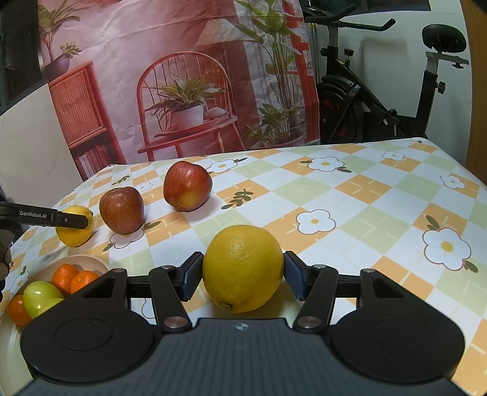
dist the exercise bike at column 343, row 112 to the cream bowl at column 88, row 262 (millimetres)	1266
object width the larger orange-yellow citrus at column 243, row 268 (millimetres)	47
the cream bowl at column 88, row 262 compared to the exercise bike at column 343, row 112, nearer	cream bowl
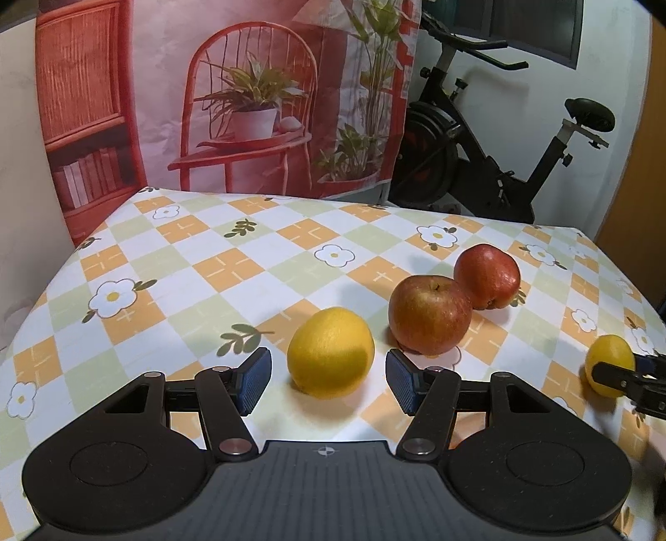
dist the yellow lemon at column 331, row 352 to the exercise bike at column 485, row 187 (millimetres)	1231
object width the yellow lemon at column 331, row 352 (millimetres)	52
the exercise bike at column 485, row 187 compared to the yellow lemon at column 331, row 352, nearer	yellow lemon
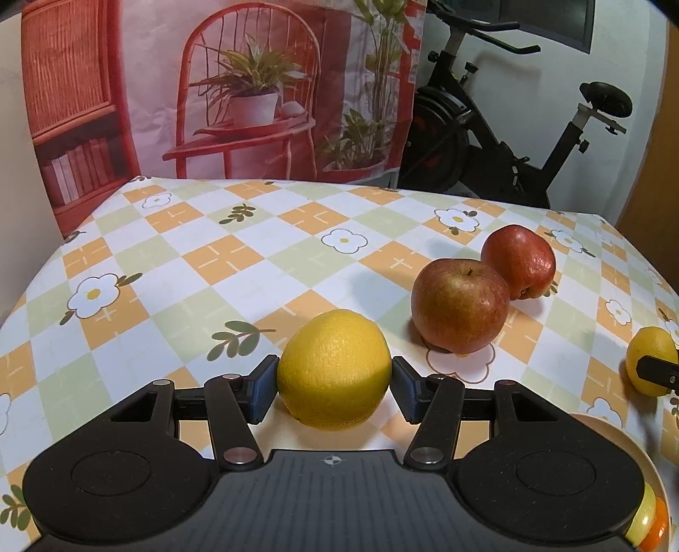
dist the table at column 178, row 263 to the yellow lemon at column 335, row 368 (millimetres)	199
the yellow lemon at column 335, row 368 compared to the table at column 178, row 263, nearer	yellow lemon
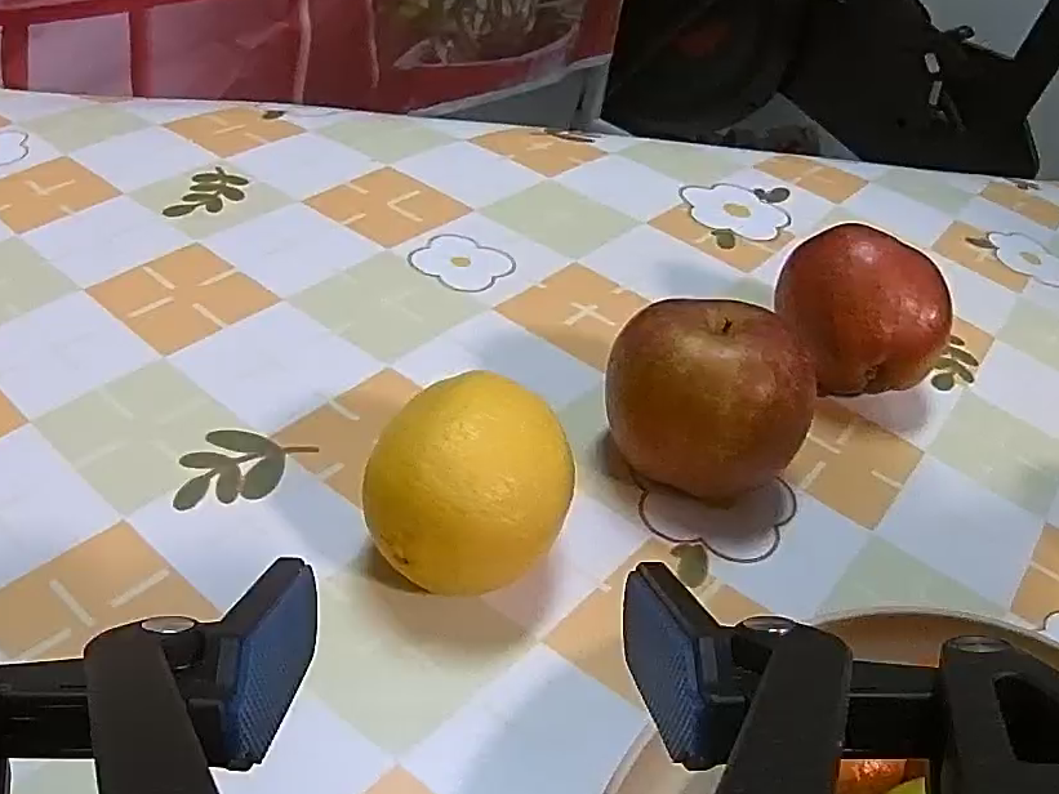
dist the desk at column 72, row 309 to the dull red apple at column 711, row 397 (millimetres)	234
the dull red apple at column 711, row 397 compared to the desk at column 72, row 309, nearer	dull red apple
